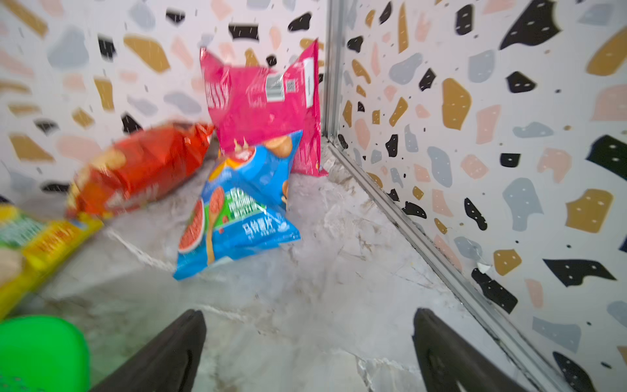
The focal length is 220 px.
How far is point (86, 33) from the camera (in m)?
0.32
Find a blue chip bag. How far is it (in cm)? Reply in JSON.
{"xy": [240, 206], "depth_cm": 25.4}
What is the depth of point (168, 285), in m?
0.28
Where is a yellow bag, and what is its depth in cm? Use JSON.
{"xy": [62, 232], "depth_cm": 29.0}
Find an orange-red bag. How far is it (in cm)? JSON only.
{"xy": [151, 161], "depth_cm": 30.6}
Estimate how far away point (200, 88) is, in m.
0.42
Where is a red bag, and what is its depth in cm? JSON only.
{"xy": [264, 104], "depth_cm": 34.9}
